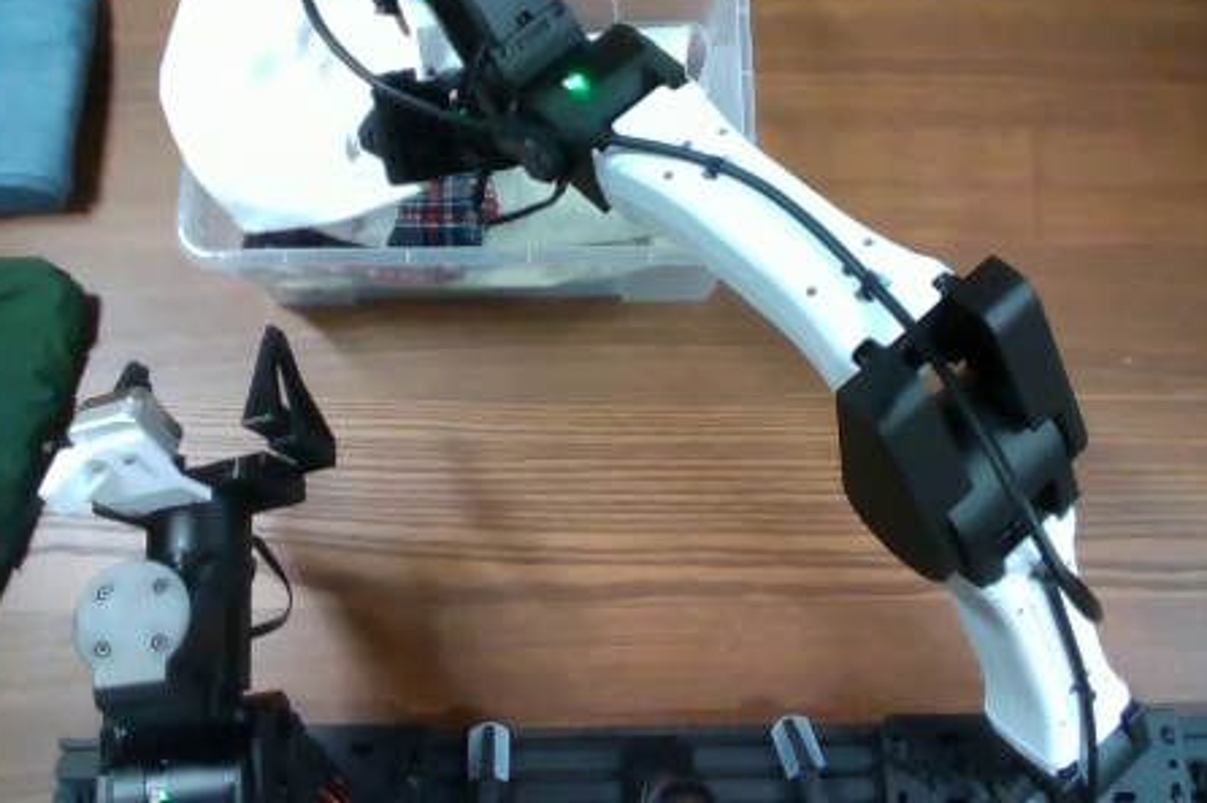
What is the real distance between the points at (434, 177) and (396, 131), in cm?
3.6
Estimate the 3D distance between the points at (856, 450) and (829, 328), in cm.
5.2
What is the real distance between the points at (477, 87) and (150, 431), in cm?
29.6
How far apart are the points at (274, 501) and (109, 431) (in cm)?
10.7
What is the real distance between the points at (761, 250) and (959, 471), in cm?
12.4
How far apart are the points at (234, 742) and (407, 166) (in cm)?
33.0
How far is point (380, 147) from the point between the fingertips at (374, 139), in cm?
2.1
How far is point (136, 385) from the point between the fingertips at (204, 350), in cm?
5.0
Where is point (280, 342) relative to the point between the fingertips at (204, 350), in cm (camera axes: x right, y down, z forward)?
5.0, -0.5, -1.4
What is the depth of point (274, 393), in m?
0.69
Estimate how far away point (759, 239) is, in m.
0.54
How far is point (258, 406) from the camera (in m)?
0.69
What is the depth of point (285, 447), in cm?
70.0
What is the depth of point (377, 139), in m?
0.81
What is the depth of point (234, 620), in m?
0.67
